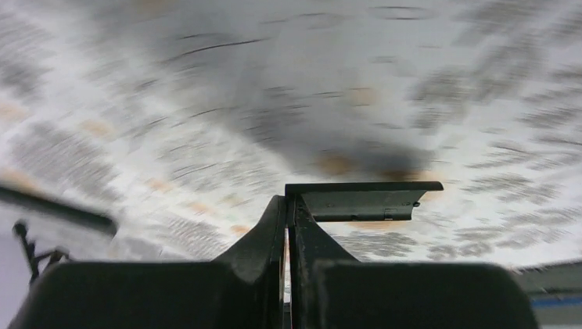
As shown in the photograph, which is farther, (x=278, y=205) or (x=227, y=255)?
(x=278, y=205)

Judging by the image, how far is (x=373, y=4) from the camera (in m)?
0.091

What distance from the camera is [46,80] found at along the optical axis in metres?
0.157

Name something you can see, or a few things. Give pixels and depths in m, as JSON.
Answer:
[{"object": "small black cover", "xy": [362, 201], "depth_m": 0.146}]

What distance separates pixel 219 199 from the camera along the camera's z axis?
23.2cm

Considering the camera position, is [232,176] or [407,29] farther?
[232,176]

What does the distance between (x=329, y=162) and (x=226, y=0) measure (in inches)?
3.40

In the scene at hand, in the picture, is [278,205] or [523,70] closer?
[523,70]

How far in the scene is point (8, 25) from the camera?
0.131 meters

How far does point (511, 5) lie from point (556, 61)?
2.4 cm

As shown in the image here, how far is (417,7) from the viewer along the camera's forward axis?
8.9 cm

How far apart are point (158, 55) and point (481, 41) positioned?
0.108 meters

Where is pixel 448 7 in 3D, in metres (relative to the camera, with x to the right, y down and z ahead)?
(0.041, -0.041, 0.087)

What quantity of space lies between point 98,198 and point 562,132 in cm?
31.8

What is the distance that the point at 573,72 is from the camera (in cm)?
9.4

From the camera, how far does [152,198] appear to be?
0.854 ft

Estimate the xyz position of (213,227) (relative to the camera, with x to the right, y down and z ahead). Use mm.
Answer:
(-65, 54, 286)

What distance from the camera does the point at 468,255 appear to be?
0.216 meters
